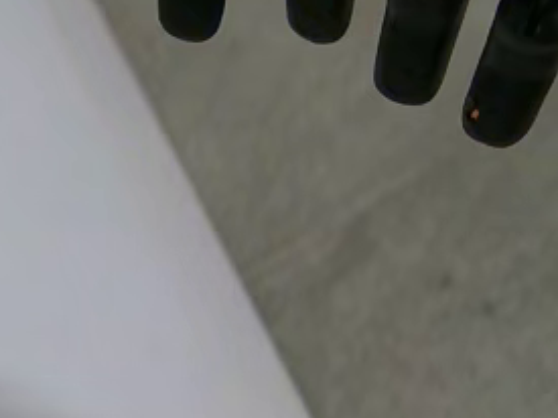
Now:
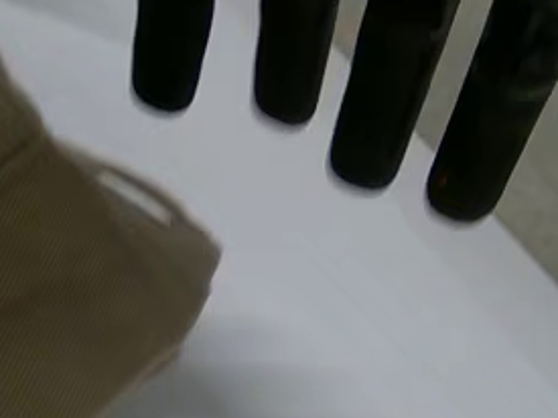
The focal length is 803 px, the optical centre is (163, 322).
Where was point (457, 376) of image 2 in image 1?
[103, 246]
